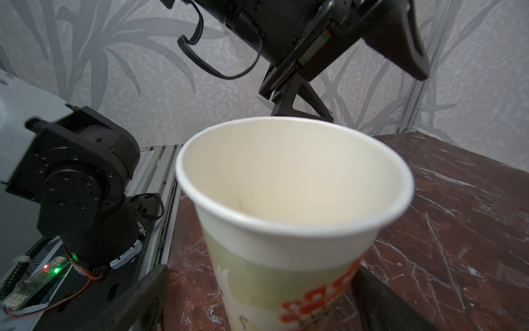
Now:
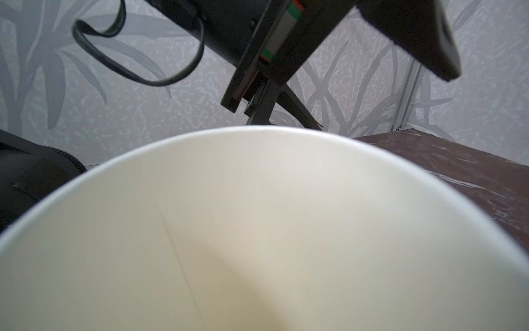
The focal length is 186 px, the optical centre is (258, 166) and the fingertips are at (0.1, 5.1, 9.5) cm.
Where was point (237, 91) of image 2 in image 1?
[274, 84]
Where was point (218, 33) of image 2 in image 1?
[267, 44]
